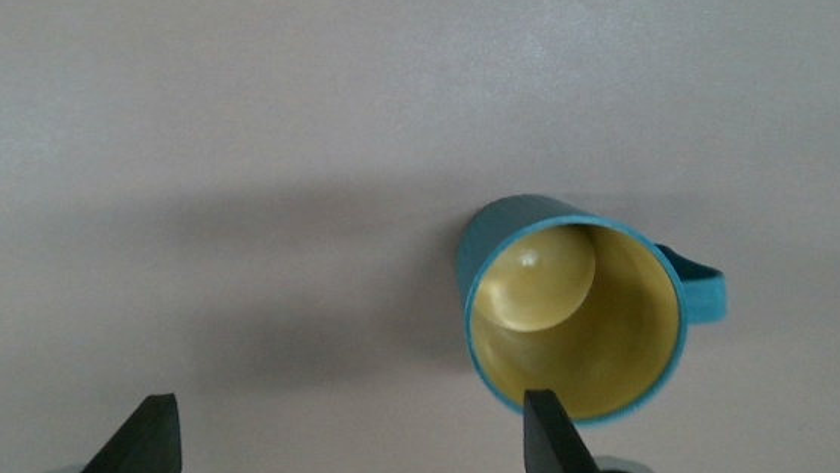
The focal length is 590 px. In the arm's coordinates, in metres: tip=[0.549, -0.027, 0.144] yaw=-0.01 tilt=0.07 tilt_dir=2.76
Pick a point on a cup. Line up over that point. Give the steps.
Cup: pixel (579, 309)
Where the gripper would land: (386, 276)
Offset right in the picture: about 0.100 m
Offset up in the picture: about -0.016 m
Picture right, in the arm's axes = (cos(yaw), sin(yaw)) = (cos(-0.01), sin(-0.01)) = (1.000, -0.010)
Picture up, in the arm's axes = (-sin(yaw), cos(yaw)) = (0.010, 1.000)
Move = offset right * picture right + offset up * picture up = 0.100 * (1.000, -0.010) + (-0.016) * (0.010, 1.000) = (0.100, -0.017) m
Goal = tip + move = (0.549, -0.027) + (0.100, -0.017) = (0.649, -0.044) m
Distance to move = sqrt(0.100^2 + (-0.017)^2) = 0.101 m
Already lined up (within 0.02 m)? 0.101 >= 0.02, so no
